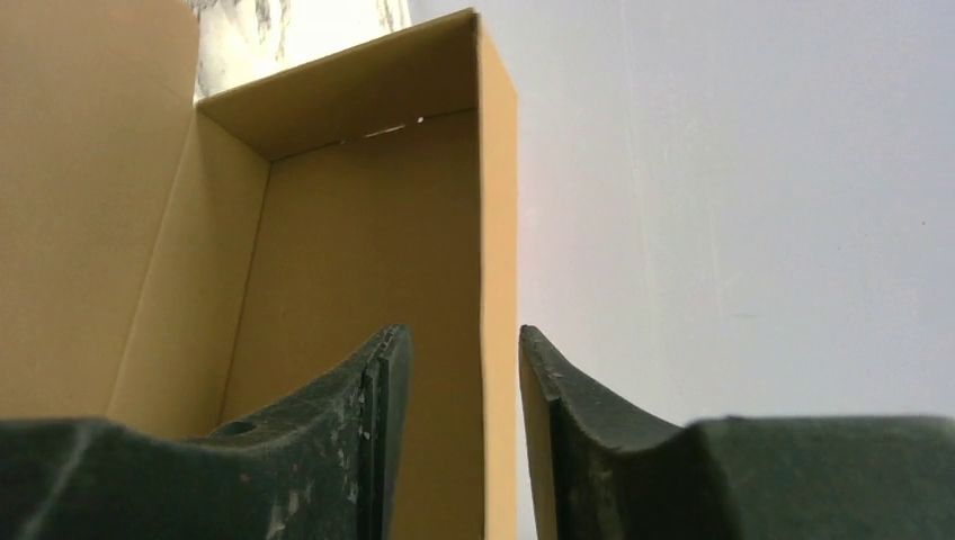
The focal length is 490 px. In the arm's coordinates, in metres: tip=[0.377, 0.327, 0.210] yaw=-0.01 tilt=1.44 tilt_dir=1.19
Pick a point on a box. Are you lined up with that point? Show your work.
Box: at (279, 218)
Where the gripper would land, going straight down: (60, 363)
Error right in the picture ≈ 0.092 m
Error up in the picture ≈ 0.104 m
Picture right, in the arm's axes = (cos(yaw), sin(yaw)) = (cos(-0.01), sin(-0.01)) = (1.000, -0.010)
Picture up, in the arm's axes = (-sin(yaw), cos(yaw)) = (0.010, 1.000)
Move = error right · picture right + error up · picture up = 0.092 · (1.000, -0.010) + 0.104 · (0.010, 1.000) = (0.093, 0.103) m
Goal = tip + move = (0.377, 0.327) + (0.093, 0.103) = (0.470, 0.430) m
Length of the move = √(0.093² + 0.103²) = 0.139 m
Lined up (within 0.02 m)? 0.139 ≥ 0.02, so no
